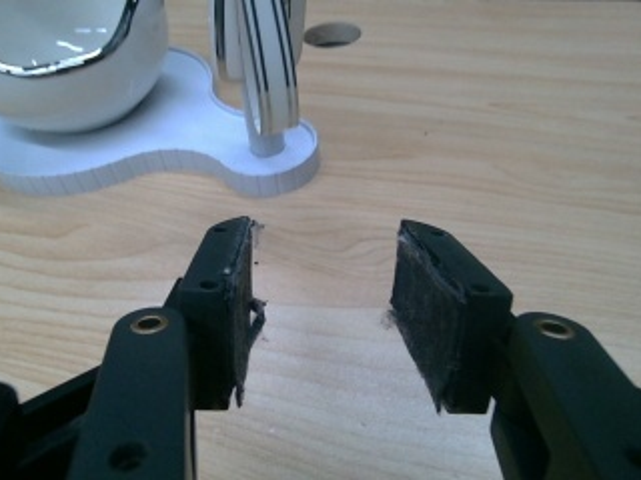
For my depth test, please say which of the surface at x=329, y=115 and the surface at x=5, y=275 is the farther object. The surface at x=329, y=115
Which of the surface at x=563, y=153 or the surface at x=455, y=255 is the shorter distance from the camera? The surface at x=455, y=255
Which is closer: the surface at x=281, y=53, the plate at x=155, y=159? The surface at x=281, y=53
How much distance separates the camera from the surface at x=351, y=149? 10.4 inches
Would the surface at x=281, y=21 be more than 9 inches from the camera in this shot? No
